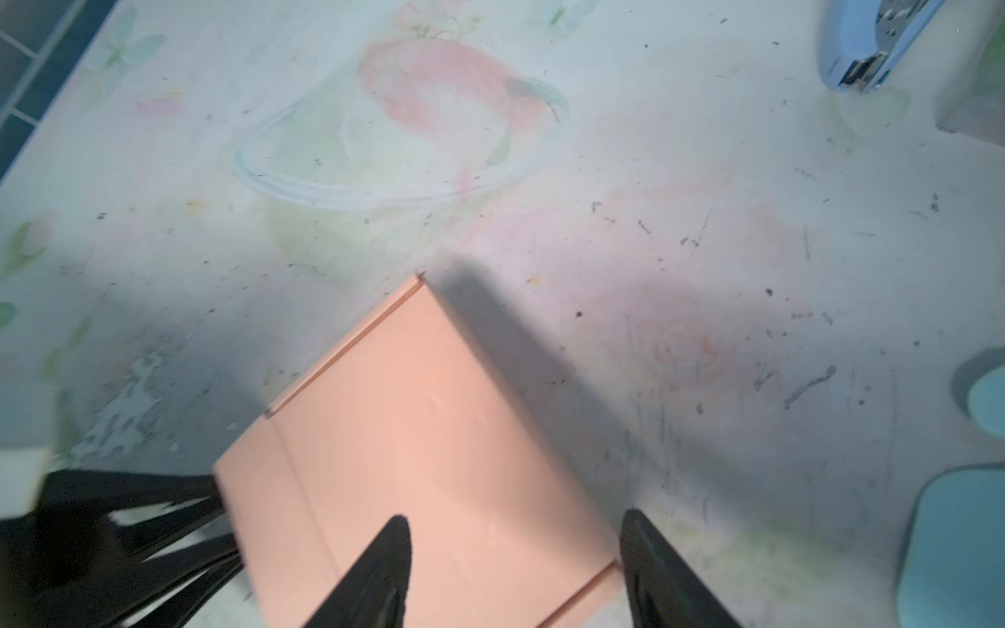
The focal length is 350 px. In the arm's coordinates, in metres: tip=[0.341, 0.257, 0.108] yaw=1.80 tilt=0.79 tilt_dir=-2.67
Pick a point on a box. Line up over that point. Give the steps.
Box: at (399, 430)
Spot straight below the gripper: (538, 501)
Offset right in the image ~ -0.063 m
Offset up in the image ~ 0.027 m
Image right, in the arm's axes = (cos(yaw), sin(yaw)) = (cos(1.80), sin(1.80)) = (-0.227, 0.974)
Image up, in the arm's axes = (-sin(yaw), cos(yaw)) = (-0.974, -0.227)
Move = offset right * image right + offset up * image up = -0.063 * (-0.227, 0.974) + 0.027 * (-0.974, -0.227) = (-0.012, -0.067) m
Goal = tip + move = (0.341, 0.257) + (-0.012, -0.067) = (0.329, 0.190) m
Distance to move = sqrt((-0.012)**2 + (-0.067)**2) = 0.068 m
Already lined up (within 0.02 m)? 0.068 >= 0.02, so no
